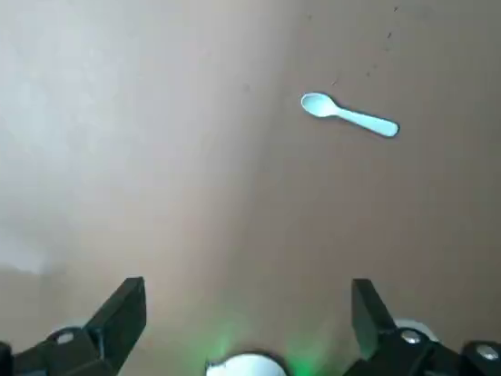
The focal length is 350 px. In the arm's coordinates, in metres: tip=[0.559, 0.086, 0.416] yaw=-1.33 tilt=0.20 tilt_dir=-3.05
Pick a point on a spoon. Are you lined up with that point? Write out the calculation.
Spoon: at (349, 115)
Spot straight below the gripper: (273, 113)
Error right in the image ≈ 0.117 m
Error up in the image ≈ -0.003 m
Image right, in the arm's axes = (cos(yaw), sin(yaw)) = (cos(-1.33), sin(-1.33)) = (0.238, -0.971)
Image up, in the arm's axes = (-sin(yaw), cos(yaw)) = (0.971, 0.238)
Move = error right × image right + error up × image up = 0.117 × (0.238, -0.971) + (-0.003) × (0.971, 0.238) = (0.025, -0.114) m
Goal = tip + move = (0.559, 0.086) + (0.025, -0.114) = (0.584, -0.028) m
Length of the move = √(0.025² + (-0.114)²) = 0.117 m
Lined up (within 0.02 m)? 0.117 ≥ 0.02, so no
